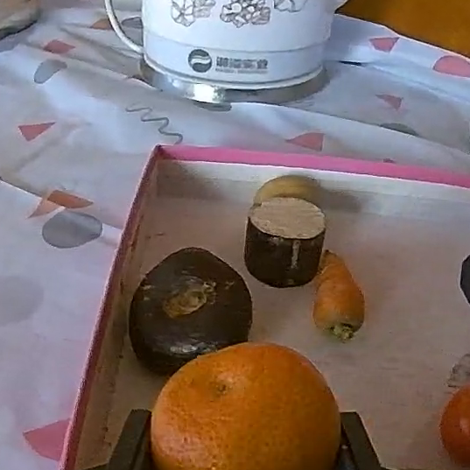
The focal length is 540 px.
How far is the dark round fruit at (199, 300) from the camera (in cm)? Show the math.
Physical size ≈ 4.7 cm
Endpoints: (127, 334), (244, 280)
Apparent size = √((244 − 127)² + (334 − 280)²) = 129 px
Distance from the camera = focal length × physical size / apparent size = 540 × 4.7 / 129 = 19.7 cm
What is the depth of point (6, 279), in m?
0.227
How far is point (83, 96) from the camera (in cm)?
34.7
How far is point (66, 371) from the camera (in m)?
0.196
